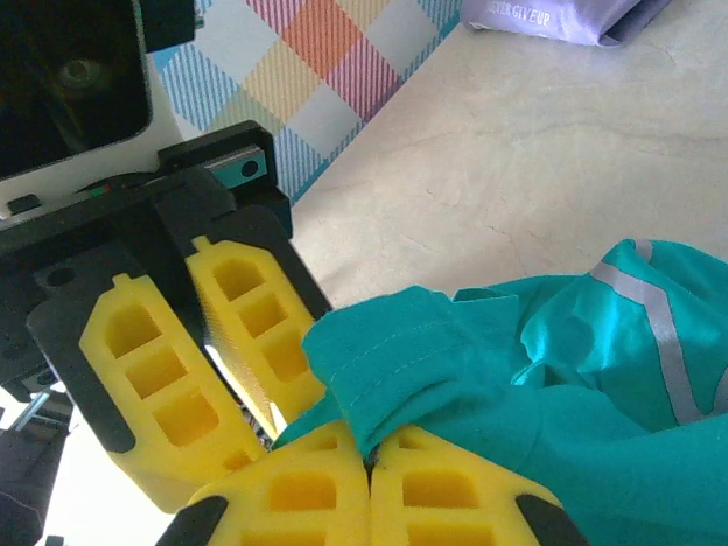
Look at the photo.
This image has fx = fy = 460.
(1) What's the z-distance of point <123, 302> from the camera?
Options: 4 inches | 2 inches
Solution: 4 inches
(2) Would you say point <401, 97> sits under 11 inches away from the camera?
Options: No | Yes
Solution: No
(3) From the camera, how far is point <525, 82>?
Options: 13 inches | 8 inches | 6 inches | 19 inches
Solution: 19 inches
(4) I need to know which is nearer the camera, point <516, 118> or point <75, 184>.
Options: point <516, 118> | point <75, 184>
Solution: point <75, 184>
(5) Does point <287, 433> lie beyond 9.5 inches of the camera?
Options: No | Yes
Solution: No
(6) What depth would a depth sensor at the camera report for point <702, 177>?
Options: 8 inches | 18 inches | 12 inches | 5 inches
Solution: 12 inches
